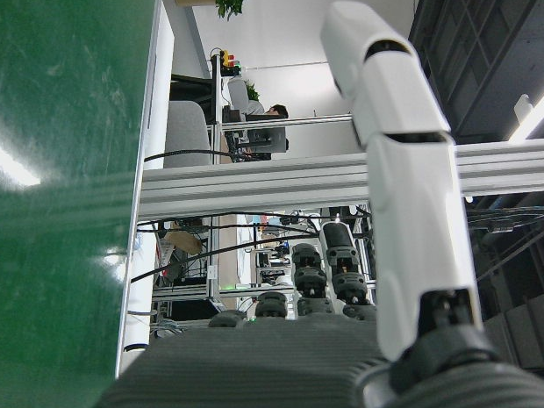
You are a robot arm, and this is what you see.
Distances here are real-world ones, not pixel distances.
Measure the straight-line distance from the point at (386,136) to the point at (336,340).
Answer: Somewhere around 0.044 meters.
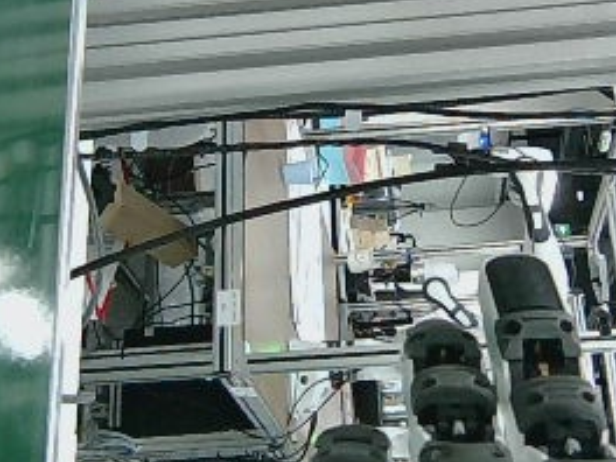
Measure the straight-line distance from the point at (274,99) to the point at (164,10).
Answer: Somewhere around 0.074 meters.
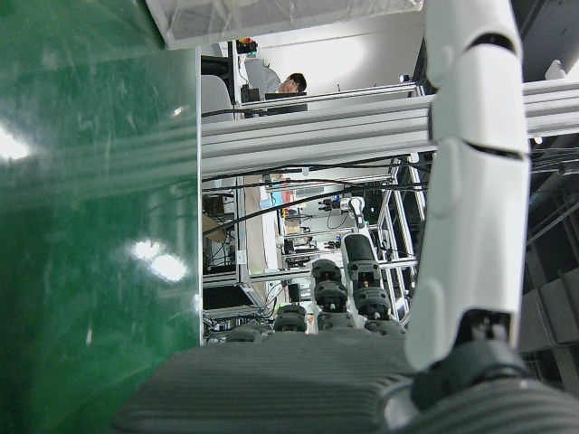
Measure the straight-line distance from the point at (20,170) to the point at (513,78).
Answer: Somewhere around 0.114 meters.
